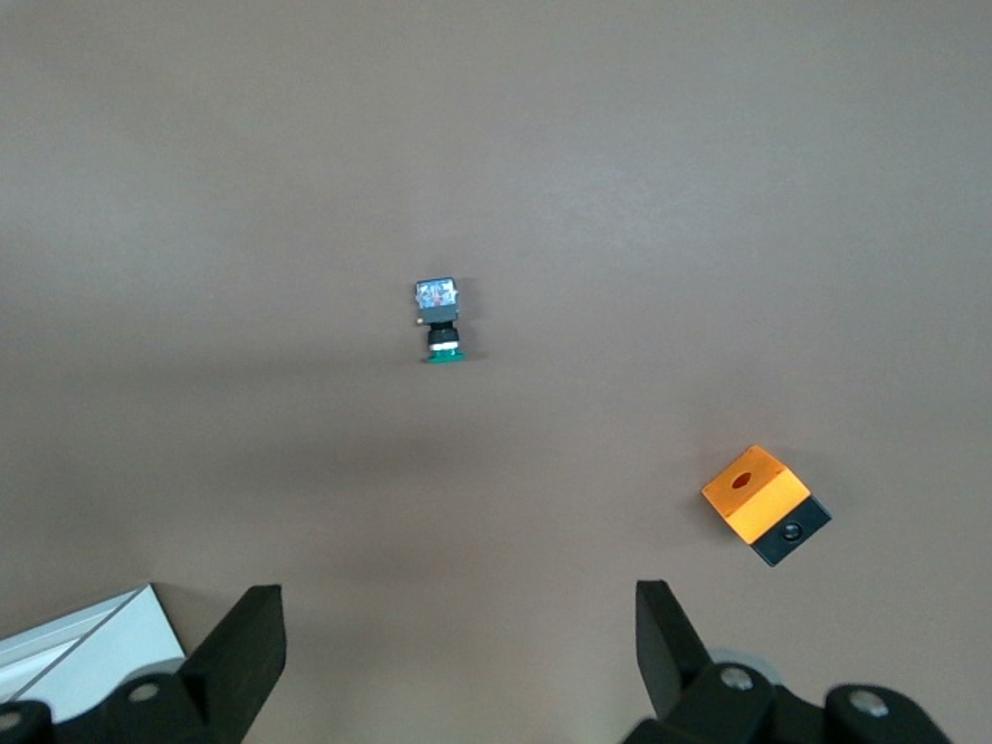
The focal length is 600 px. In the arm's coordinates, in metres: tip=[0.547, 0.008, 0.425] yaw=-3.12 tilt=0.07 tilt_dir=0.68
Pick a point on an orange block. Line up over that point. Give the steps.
Orange block: pixel (760, 502)
Going straight down, the gripper lands at: (507, 366)
Offset right in the image: about 0.225 m
Offset up in the image: about -0.115 m
Image right, in the arm's axes = (cos(yaw), sin(yaw)) = (cos(-3.12), sin(-3.12)) = (-1.000, -0.022)
Image up, in the arm's axes = (-sin(yaw), cos(yaw)) = (0.022, -1.000)
Move = offset right * image right + offset up * image up = 0.225 * (-1.000, -0.022) + (-0.115) * (0.022, -1.000) = (-0.228, 0.110) m
Target = tip + move = (0.547, 0.008) + (-0.228, 0.110) = (0.319, 0.118) m
Length of the move = sqrt((-0.228)^2 + 0.110^2) = 0.253 m
Lined up already (within 0.02 m)? 0.253 >= 0.02, so no
